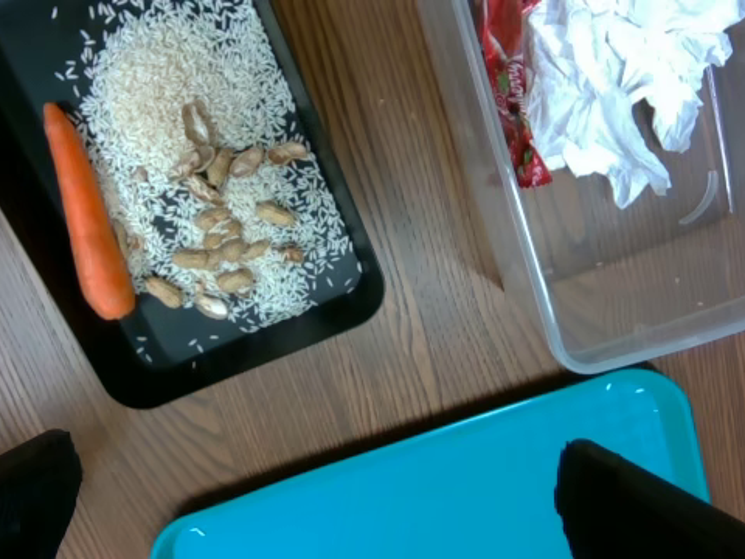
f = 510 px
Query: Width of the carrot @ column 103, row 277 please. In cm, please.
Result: 2.2 cm
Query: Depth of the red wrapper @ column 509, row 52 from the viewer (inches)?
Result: 10.7 in
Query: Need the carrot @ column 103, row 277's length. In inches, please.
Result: 5.3 in
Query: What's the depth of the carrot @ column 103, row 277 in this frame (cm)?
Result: 30.9 cm
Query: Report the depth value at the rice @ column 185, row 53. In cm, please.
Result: 29.7 cm
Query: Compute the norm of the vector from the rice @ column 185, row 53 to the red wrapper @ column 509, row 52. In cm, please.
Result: 18.5 cm
